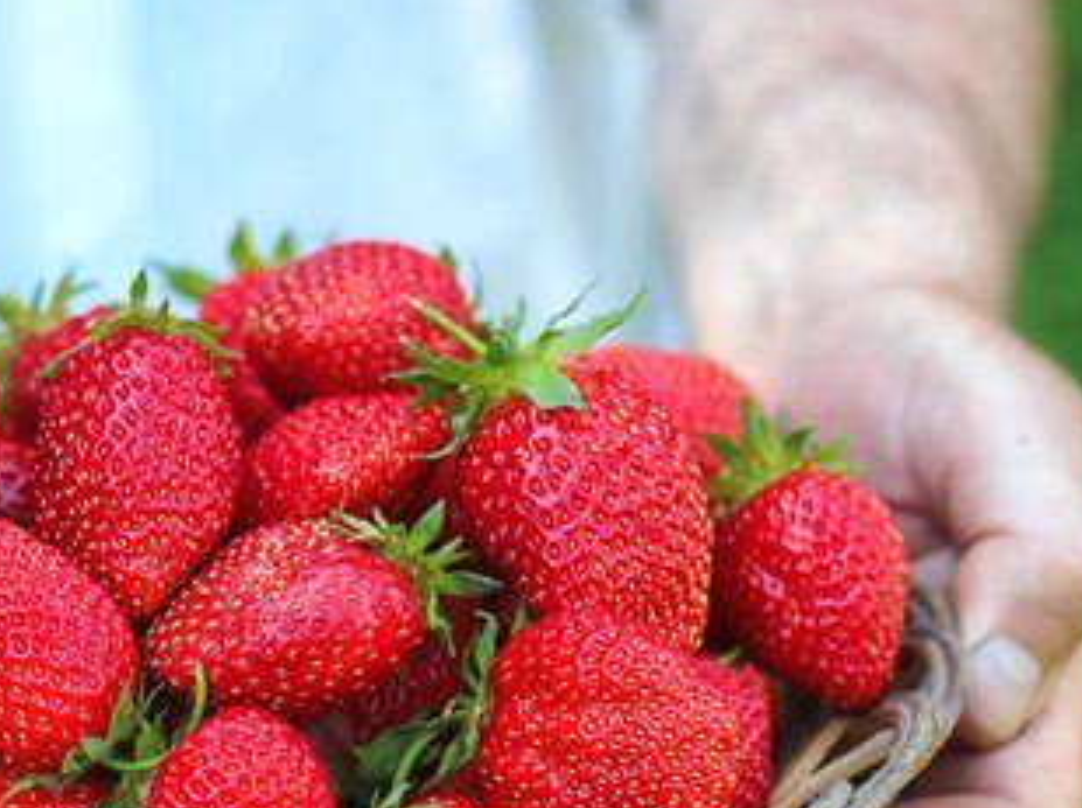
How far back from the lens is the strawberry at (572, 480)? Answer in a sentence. The strawberry at (572, 480) appears at a camera distance of 26.5 inches.
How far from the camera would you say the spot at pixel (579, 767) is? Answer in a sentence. The distance between the lens and the spot at pixel (579, 767) is 25.8 inches.
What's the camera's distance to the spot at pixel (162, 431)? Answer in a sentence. The z-distance from the camera to the spot at pixel (162, 431) is 26.8 inches.
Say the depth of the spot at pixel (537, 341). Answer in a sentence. From the look of it, the spot at pixel (537, 341) is 27.0 inches from the camera.
